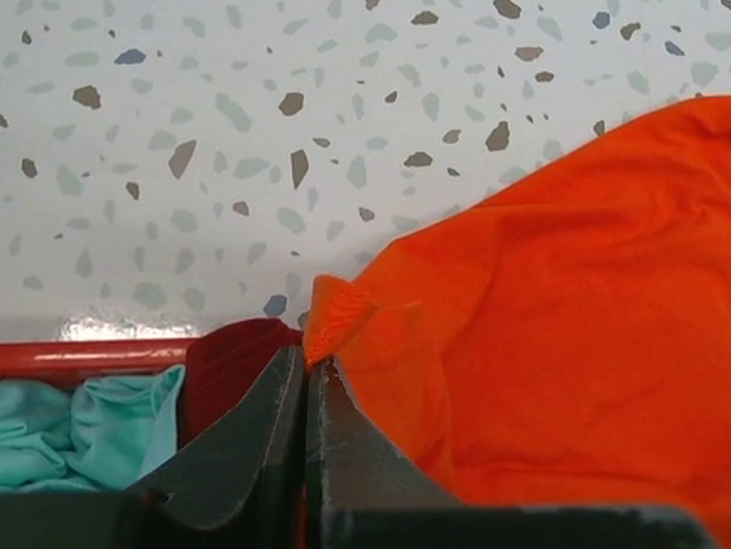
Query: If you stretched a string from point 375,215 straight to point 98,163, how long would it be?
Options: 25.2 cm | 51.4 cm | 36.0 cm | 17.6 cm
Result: 17.6 cm
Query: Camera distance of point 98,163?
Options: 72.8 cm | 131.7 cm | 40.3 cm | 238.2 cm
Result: 40.3 cm
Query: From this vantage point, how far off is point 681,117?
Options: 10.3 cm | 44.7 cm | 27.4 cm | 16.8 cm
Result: 44.7 cm
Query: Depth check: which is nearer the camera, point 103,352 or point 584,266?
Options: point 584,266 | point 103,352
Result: point 103,352
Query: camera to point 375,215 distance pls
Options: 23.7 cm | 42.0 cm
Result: 42.0 cm
